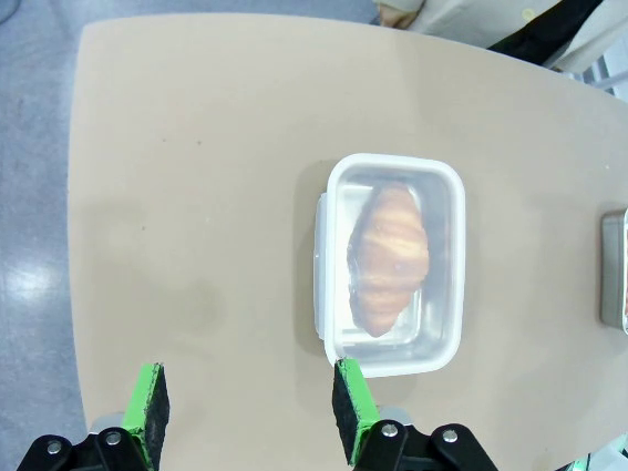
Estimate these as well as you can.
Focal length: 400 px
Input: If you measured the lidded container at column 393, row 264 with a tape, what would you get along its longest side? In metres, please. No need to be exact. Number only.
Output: 0.21
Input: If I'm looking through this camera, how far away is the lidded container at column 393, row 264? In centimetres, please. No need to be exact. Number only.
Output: 38
